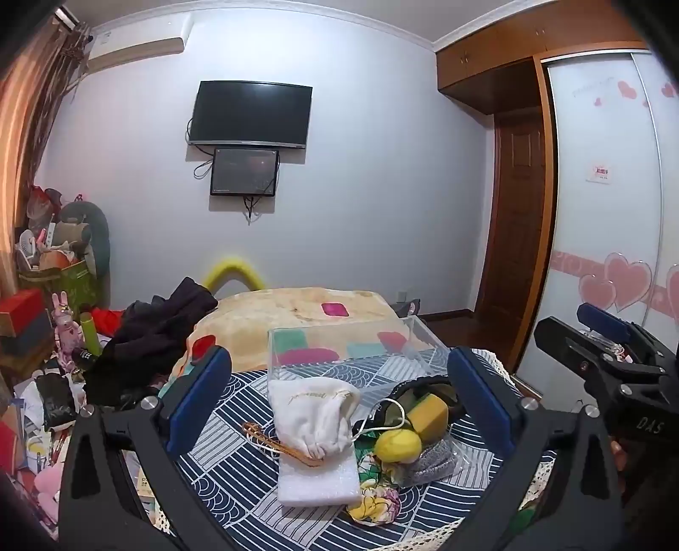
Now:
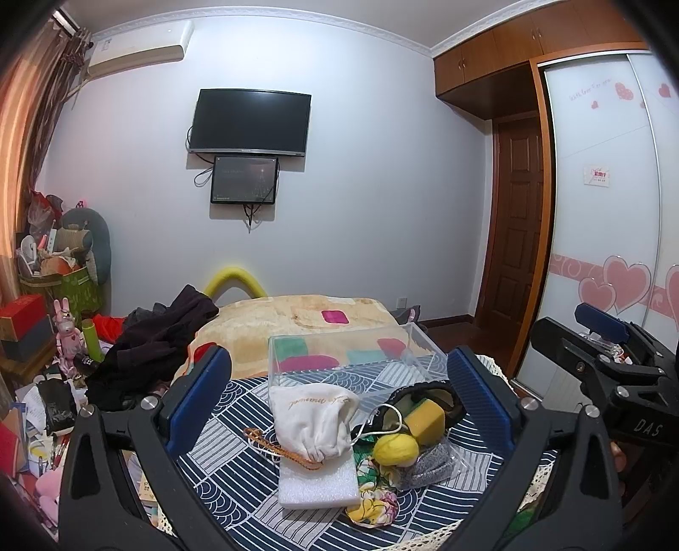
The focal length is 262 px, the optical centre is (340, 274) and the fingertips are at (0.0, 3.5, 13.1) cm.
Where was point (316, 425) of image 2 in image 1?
[317, 420]
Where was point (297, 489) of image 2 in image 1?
[296, 486]
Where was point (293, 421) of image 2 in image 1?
[293, 416]
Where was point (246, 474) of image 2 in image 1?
[245, 470]
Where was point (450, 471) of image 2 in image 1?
[452, 467]
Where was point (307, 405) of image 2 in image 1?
[307, 400]
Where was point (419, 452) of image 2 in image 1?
[422, 448]
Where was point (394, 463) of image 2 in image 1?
[396, 459]
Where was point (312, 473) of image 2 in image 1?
[312, 470]
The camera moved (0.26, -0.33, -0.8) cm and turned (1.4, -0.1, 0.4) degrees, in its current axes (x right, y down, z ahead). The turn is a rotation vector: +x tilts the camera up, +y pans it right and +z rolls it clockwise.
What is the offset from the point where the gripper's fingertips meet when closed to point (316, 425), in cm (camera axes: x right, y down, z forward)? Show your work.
Match in image 1: (317, 420)
Lens distortion: too large to triangulate
Depth by eye: about 22.1 cm
Right of the camera: about -2.3 cm
Down from the camera: about 14.5 cm
From the fingertips = (right, down, depth) - fingertips = (-2.3, 14.5, 22.1) - (0.0, 3.5, 13.1) = (-2.3, 11.0, 9.0) cm
Would closing now pinch that exact spot? no
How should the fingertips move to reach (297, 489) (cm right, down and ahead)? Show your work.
Match in image 1: (296, 486)
Lens distortion: too large to triangulate
Depth by eye: about 18.4 cm
Right of the camera: about -4.2 cm
Down from the camera: about 20.6 cm
From the fingertips = (right, down, depth) - fingertips = (-4.2, 20.6, 18.4) - (0.0, 3.5, 13.1) = (-4.2, 17.1, 5.3) cm
Would closing now pinch that exact spot? no
